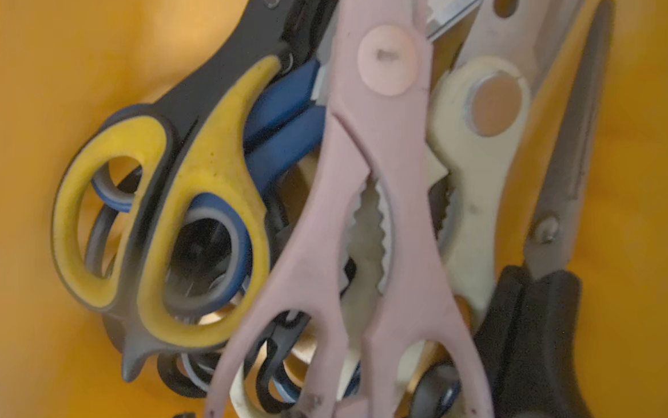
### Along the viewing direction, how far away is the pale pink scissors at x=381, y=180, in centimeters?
10 cm

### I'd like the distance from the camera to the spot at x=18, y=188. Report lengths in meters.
0.09 m

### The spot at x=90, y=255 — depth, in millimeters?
111 mm

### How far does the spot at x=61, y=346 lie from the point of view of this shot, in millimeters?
118 mm

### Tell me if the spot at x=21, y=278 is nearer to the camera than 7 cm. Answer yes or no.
No

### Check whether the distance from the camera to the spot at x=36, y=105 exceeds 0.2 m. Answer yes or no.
No

